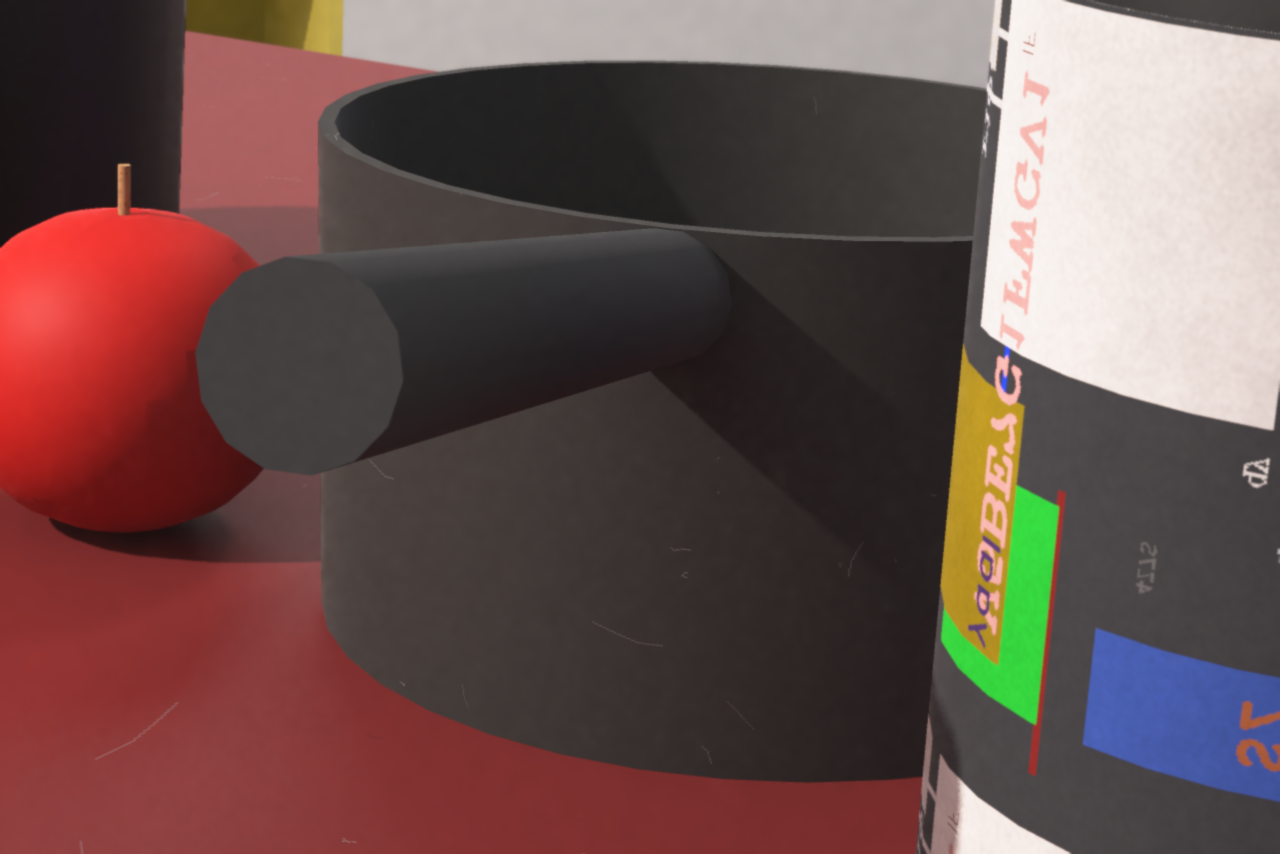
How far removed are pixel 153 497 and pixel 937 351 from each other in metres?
0.178

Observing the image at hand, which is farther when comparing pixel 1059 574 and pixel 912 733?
pixel 912 733

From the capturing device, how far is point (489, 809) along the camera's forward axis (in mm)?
439

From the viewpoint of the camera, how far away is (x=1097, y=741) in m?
0.273

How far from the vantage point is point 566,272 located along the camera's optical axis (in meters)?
0.337

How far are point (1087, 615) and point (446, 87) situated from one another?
30.8cm

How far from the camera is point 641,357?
37.6 cm

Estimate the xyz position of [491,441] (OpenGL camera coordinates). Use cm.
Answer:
(-2.5, -0.2, -45.1)

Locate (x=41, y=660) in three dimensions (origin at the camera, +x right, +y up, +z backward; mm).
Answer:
(-109, -43, -488)

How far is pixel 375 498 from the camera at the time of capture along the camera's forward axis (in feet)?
1.567

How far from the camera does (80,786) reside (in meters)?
0.439

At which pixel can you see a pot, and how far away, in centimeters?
[662,498], 44.1 centimeters

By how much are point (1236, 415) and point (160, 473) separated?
1.027 feet

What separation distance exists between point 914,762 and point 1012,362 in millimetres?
193

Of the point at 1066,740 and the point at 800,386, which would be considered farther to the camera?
the point at 800,386

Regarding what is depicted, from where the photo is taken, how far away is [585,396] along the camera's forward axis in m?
0.440

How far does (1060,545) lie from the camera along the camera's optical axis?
0.896 ft

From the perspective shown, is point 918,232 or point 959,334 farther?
point 918,232
